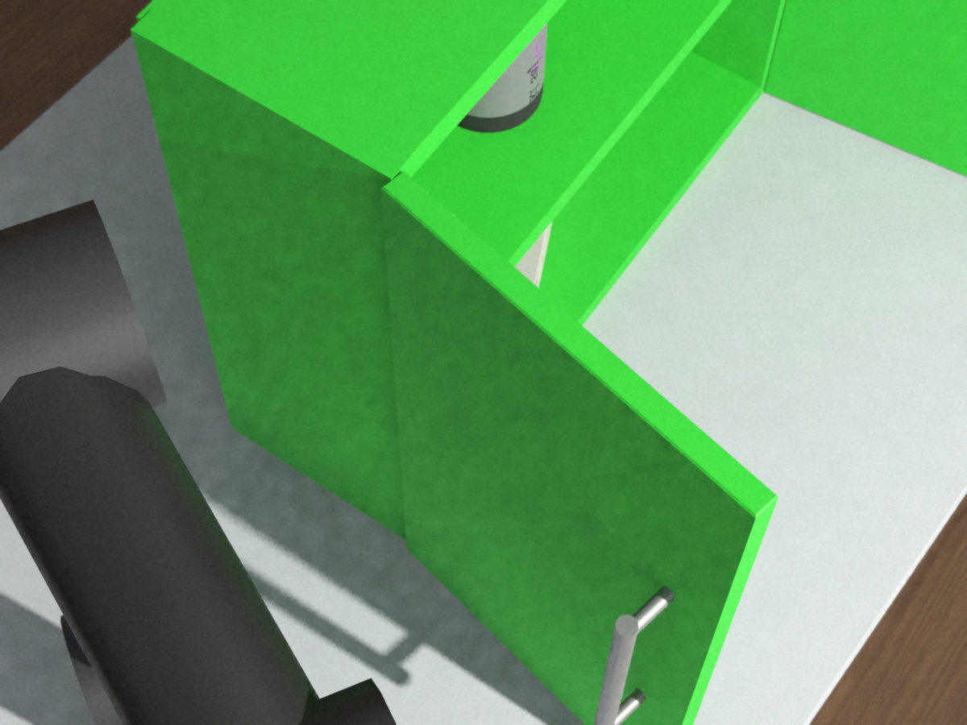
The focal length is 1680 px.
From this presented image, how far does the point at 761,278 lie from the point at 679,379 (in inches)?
4.14

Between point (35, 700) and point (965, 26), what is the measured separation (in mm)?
754

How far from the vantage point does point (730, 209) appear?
124.3 cm

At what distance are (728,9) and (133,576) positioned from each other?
2.787ft

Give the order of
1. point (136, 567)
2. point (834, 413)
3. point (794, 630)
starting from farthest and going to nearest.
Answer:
1. point (834, 413)
2. point (794, 630)
3. point (136, 567)

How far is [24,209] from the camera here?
1237 millimetres

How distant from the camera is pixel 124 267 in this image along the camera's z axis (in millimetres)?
1212

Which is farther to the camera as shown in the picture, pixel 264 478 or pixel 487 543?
pixel 264 478

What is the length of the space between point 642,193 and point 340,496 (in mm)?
319

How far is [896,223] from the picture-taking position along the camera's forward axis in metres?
1.238

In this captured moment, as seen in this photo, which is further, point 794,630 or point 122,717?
point 794,630

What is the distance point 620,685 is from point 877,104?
0.585 meters

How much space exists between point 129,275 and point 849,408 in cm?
51.8

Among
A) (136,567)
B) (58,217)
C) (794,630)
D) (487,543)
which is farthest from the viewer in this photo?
(794,630)

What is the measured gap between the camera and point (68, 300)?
52.3cm

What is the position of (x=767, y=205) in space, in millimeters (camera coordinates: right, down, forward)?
(210, -117, 1246)

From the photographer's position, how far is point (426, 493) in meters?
0.991

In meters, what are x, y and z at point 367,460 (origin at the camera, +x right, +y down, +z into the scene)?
(-0.072, 0.060, 1.040)

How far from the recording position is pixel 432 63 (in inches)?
31.12

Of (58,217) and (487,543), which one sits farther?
(487,543)

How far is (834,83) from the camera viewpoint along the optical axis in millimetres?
1249

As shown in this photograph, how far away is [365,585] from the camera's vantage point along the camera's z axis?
1.091 m

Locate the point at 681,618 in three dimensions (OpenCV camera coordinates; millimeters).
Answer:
(95, 122, 805)
